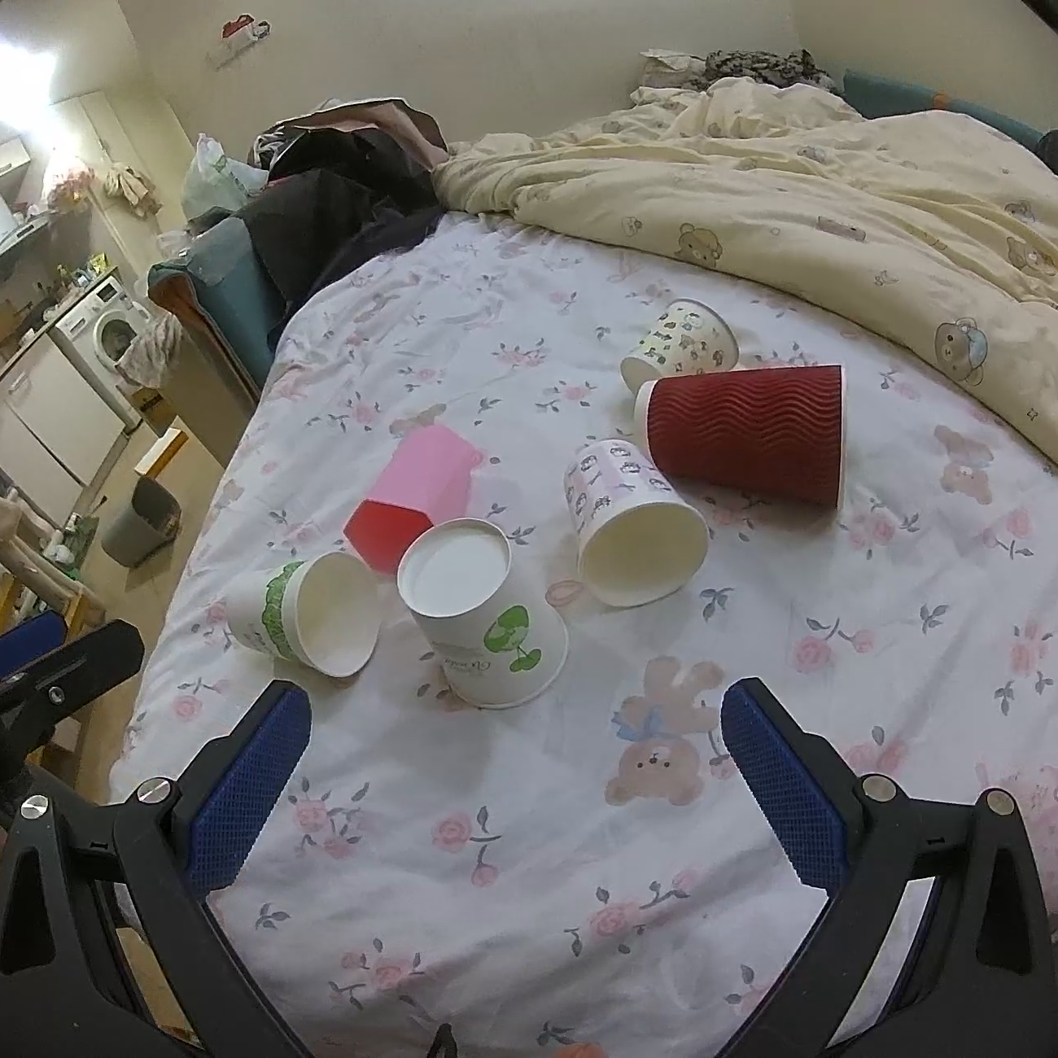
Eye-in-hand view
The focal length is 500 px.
After rotating the photo 90 degrees counterclockwise, is the white cup at <312, 611> higher or lower than the flower-print cup at <492, 630>? Lower
If the white cup at <312, 611> stays put and the flower-print cup at <492, 630> is nudged so they touch, which way is the flower-print cup at <492, 630> nudged, left or right, as the camera sees it? Left
